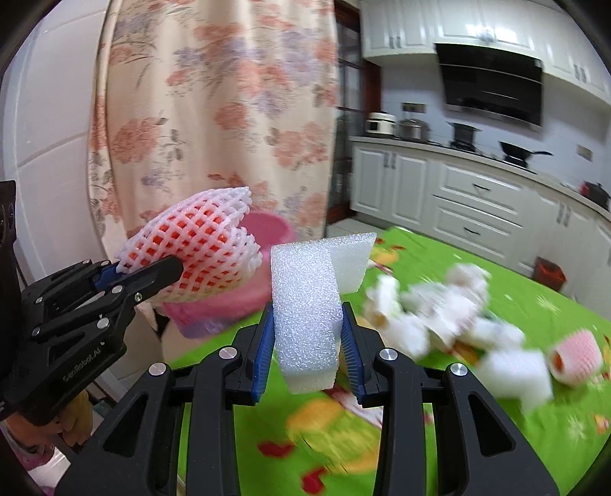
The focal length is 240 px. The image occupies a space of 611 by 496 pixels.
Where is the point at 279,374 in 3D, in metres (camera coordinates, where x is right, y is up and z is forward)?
(-0.030, -0.133, 0.231)

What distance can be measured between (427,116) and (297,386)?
7.818 feet

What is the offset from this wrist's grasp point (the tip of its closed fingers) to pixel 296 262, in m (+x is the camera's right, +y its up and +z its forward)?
(-0.007, 0.031, 0.004)

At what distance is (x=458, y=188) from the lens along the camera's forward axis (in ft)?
4.460

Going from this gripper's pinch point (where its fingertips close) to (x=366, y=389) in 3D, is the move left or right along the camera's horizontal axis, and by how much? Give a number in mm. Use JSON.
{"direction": "right", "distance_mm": 18}

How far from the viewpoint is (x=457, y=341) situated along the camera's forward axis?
24.3cm

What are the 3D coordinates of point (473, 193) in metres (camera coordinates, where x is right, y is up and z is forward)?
(1.139, 0.403, 1.282)

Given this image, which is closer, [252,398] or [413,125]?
[252,398]

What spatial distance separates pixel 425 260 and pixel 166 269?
0.431 meters

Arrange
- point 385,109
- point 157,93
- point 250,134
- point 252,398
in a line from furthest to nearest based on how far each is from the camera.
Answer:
point 385,109 → point 250,134 → point 157,93 → point 252,398

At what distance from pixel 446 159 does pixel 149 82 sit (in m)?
1.692

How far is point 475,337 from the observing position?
0.215 metres

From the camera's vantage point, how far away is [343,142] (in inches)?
82.47

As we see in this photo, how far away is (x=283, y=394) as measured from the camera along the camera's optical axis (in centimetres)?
20.9

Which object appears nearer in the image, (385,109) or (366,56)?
(366,56)

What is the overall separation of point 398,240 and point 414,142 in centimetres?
151.1

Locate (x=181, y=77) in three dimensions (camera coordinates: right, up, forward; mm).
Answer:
(-272, 381, 351)

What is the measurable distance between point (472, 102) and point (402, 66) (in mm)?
779

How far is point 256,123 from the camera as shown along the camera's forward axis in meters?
0.489

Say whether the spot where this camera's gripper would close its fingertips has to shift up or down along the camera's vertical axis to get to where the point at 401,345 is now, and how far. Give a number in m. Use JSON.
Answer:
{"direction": "down", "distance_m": 0.049}

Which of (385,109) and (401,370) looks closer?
(401,370)

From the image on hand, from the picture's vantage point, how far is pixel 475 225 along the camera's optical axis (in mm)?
1340

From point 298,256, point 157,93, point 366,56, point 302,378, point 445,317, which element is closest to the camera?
point 302,378

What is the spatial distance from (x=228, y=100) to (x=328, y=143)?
361 mm

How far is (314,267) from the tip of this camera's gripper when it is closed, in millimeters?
28

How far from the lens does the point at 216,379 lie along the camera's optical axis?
6.3 cm

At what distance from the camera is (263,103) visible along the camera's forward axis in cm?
50.2
